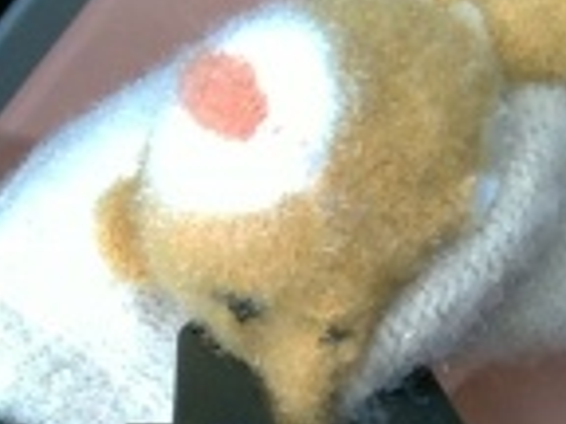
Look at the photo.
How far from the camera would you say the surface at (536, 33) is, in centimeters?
9.5 cm.
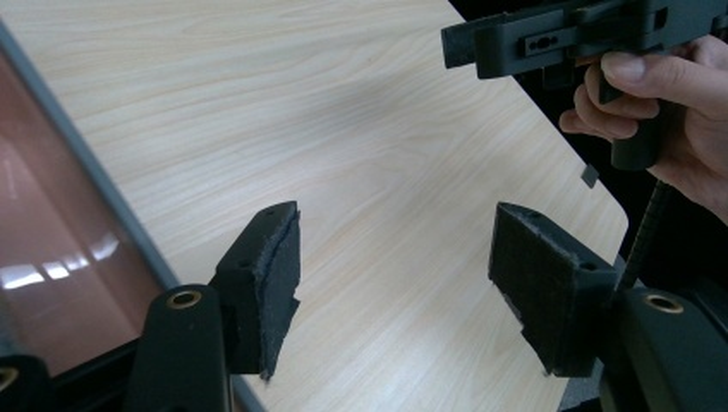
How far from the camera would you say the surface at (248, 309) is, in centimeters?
7.2 cm.
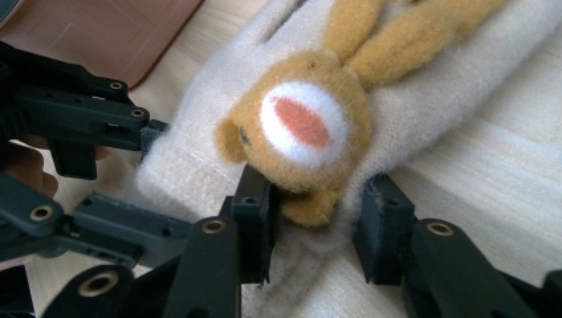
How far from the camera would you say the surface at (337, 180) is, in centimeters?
9.4 cm.
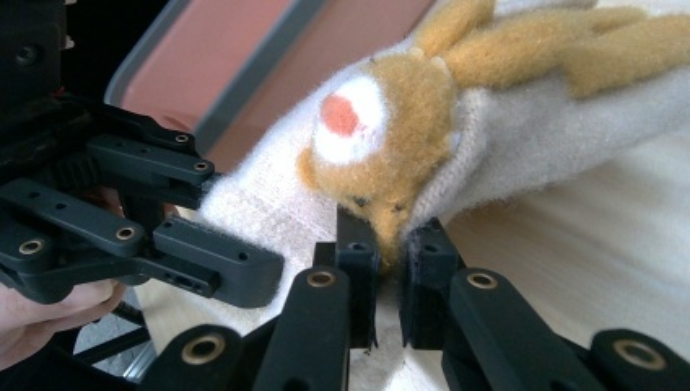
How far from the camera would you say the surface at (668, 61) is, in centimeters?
9.4 cm.
